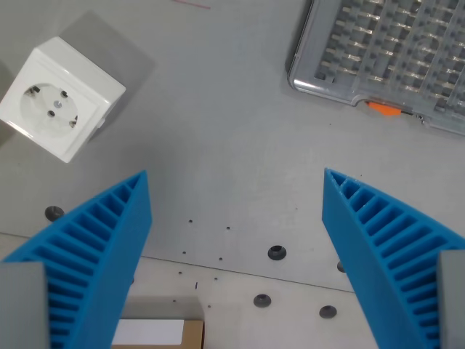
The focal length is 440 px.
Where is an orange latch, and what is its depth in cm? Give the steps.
Pixel: (383, 109)
Edges: (367, 106), (400, 114)
Apparent span = √((400 − 367)² + (114 − 106)²) = 34 px
Physical span ≈ 2.6 cm
Depth = focal length × physical span ÷ apparent span = 440 × 2.6 ÷ 34 = 33.6 cm
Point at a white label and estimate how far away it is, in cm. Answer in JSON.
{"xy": [156, 332], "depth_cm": 44.3}
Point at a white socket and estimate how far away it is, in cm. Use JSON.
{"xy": [59, 97], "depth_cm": 32.5}
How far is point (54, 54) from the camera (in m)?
0.310
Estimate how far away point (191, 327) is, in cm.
44.7
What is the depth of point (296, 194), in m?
0.399
